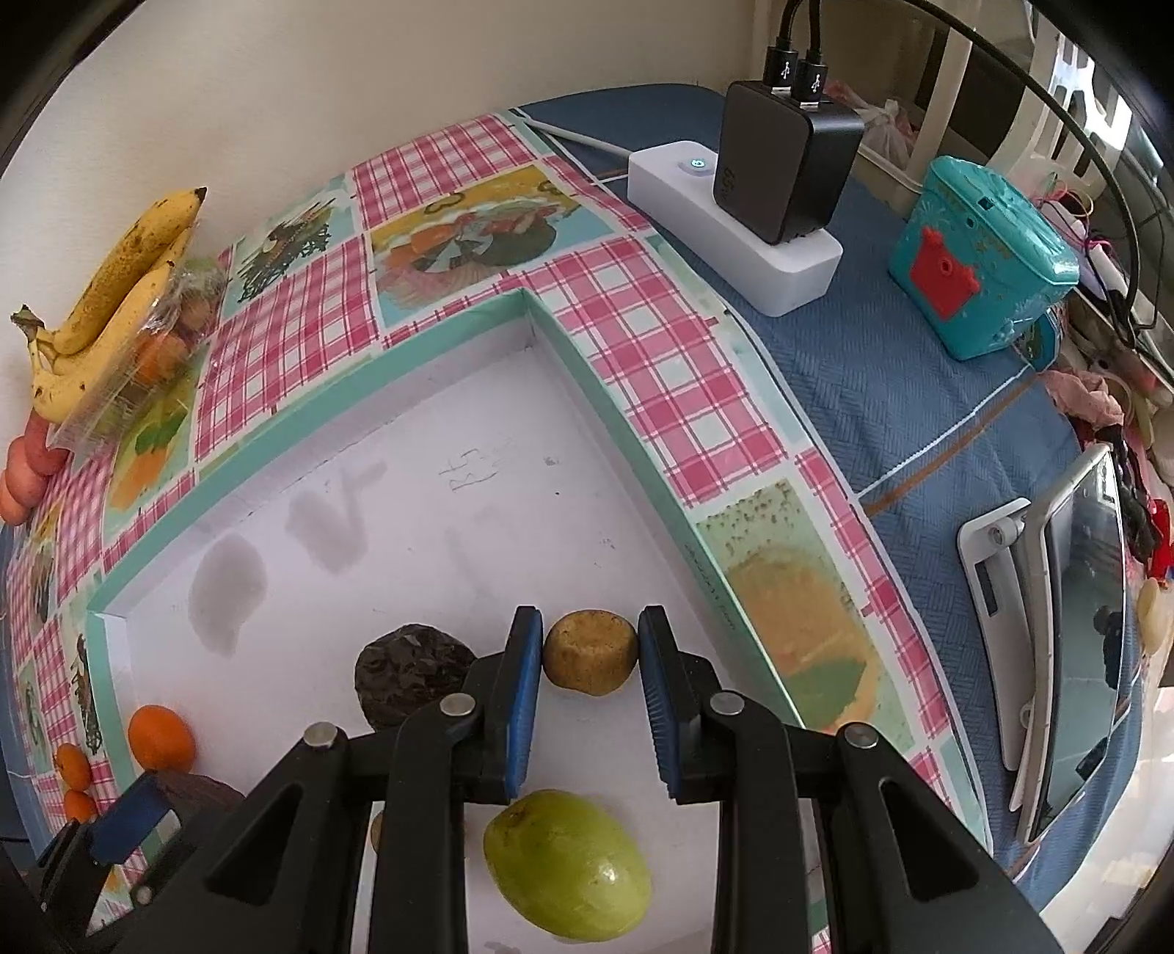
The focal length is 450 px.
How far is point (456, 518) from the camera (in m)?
0.150
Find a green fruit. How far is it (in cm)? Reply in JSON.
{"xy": [564, 873], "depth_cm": 8.2}
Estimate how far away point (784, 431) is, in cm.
15.5
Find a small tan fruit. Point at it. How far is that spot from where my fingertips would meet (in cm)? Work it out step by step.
Where the fingertips would meet: at (588, 628), depth ~ 12.9 cm
Small tan fruit: at (591, 652), depth ~ 11.3 cm
Ahead = object depth - fingertip depth = 11.3 - 12.9 = -1.6 cm
Right of the fingertips ~ 0.0 cm
Down from the fingertips ~ 0.2 cm
Straight-line distance = sqrt(ahead**2 + right**2 + down**2) = sqrt((-1.6)**2 + 0.0**2 + 0.2**2) = 1.6 cm
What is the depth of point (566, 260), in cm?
18.0
